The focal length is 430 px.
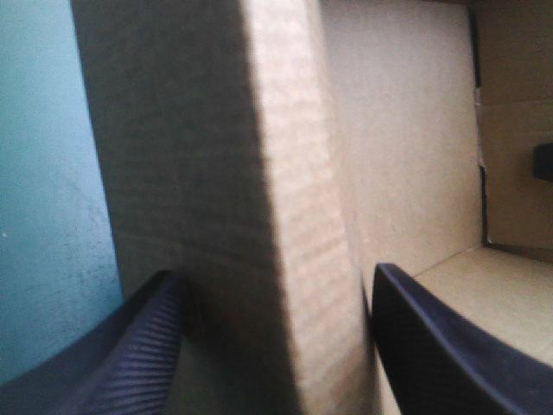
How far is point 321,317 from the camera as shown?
0.303 feet

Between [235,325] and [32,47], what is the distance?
38.1 centimetres

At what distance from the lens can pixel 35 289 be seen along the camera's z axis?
0.308 m

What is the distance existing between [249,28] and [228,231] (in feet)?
0.139

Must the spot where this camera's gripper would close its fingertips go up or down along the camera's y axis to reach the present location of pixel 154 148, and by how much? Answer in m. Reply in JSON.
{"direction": "up", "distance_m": 0.042}

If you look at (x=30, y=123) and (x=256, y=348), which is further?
(x=30, y=123)

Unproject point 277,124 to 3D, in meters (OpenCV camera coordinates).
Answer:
(0.001, -0.012, 0.084)

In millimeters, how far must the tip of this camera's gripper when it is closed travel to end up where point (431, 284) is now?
140

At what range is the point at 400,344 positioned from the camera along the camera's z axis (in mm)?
98

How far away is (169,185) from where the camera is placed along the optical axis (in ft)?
0.365

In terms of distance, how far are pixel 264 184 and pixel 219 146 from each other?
0.048ft

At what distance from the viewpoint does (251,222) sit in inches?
3.45

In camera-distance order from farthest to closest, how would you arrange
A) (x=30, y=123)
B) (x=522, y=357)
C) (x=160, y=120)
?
(x=30, y=123), (x=160, y=120), (x=522, y=357)

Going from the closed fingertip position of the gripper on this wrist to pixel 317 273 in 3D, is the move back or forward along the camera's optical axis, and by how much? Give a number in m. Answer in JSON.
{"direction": "back", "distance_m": 0.028}

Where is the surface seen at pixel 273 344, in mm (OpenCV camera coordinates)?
(0, 33, 90)

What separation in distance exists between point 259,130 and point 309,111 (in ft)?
0.047

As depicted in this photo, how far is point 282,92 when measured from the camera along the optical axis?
0.085 meters

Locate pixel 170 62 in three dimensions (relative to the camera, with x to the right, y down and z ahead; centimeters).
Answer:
(-2.4, -2.9, 10.0)

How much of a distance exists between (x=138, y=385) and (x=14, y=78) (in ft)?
1.186

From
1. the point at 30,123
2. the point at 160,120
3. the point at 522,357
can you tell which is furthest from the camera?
the point at 30,123

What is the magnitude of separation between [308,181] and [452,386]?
0.147 feet

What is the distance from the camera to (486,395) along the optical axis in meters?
0.061

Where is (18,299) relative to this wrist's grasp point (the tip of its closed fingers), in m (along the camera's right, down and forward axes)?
(-0.179, 0.048, 0.182)

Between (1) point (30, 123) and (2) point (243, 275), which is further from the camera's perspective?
(1) point (30, 123)

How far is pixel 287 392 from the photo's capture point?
0.296 feet

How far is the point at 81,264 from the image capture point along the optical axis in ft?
1.070
